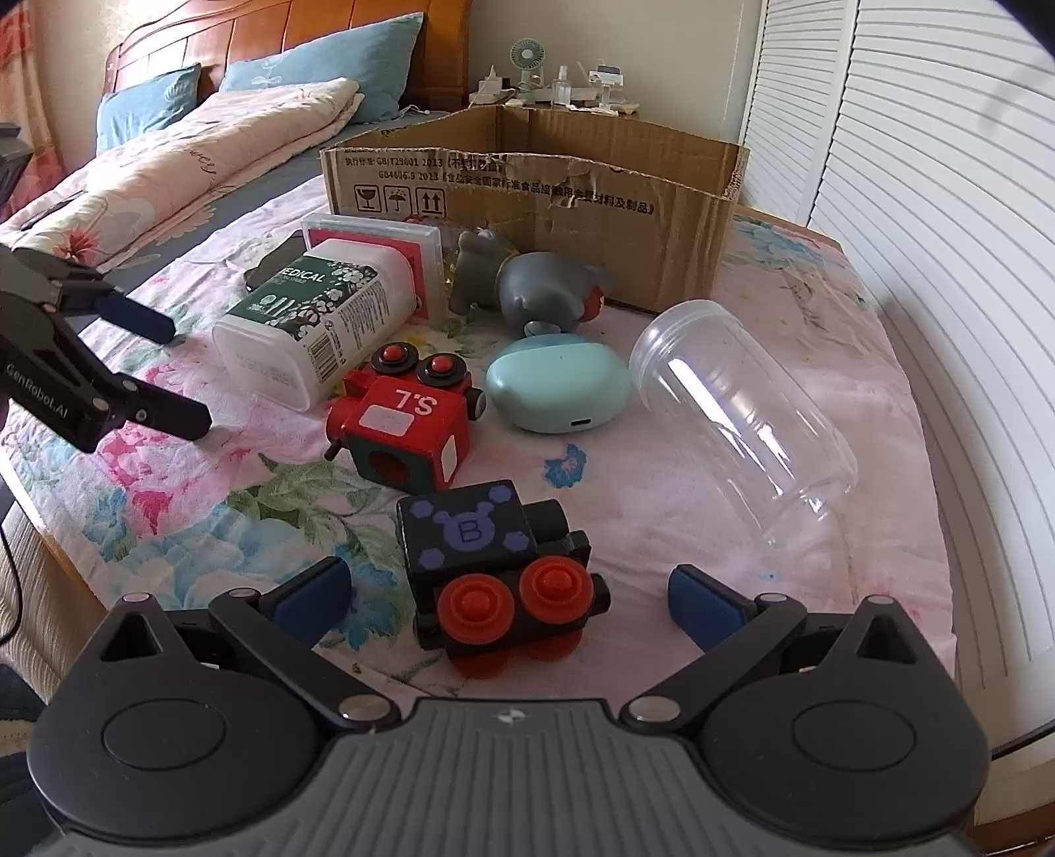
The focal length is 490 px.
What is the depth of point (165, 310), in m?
0.277
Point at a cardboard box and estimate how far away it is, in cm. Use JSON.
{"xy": [632, 198], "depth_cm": 21.1}
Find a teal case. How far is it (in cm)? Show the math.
Position in the image: (551, 382)
Edges: (486, 383), (631, 383)
Size in the image = 631 - 486 = 145 px
Physical size ≈ 5.9 cm
Distance from the camera = focal length × physical size / size in the image = 490 × 5.9 / 145 = 19.9 cm
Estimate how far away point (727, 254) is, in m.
0.328
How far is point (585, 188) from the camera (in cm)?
21.8
